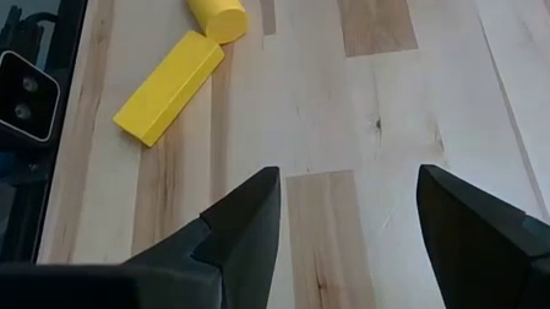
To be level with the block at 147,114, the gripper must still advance 122mm.
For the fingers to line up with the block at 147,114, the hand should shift 104mm to the left.
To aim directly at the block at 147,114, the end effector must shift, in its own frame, down.
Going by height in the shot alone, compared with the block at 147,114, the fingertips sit lower.
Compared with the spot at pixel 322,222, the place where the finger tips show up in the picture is higher.
